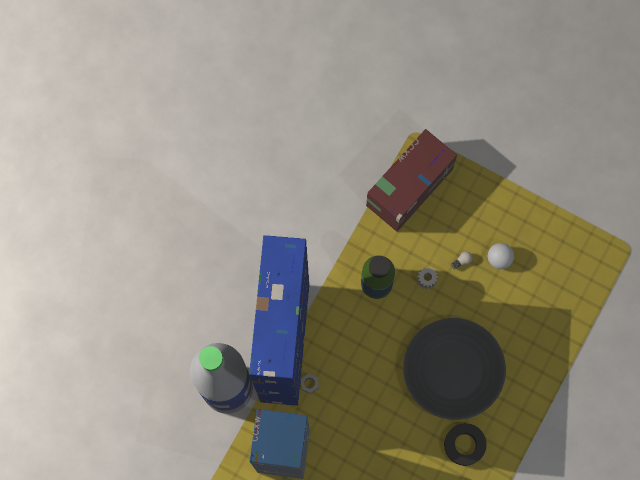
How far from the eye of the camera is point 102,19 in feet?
7.29

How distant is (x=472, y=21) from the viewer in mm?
2215

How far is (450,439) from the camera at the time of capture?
6.696 ft

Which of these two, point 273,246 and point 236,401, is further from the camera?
point 236,401

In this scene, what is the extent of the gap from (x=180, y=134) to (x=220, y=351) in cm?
44.8

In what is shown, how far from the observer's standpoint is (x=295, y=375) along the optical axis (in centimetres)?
186.2

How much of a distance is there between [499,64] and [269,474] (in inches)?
28.88

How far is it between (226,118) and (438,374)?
518 millimetres

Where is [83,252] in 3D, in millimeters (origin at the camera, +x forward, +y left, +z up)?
(2132, 362, -19)

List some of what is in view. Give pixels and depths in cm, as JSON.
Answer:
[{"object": "bottle", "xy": [377, 277], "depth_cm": 200.3}]

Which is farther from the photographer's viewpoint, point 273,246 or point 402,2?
point 402,2

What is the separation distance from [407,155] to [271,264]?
364 mm

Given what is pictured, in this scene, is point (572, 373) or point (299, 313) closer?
point (299, 313)

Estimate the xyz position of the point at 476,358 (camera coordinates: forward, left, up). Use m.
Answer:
(2.084, -0.234, -0.177)

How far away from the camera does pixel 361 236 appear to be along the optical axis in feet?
7.00

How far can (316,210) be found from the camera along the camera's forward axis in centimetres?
214.5

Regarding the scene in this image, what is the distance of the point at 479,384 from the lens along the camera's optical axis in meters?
2.07

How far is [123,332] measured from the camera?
210.2cm
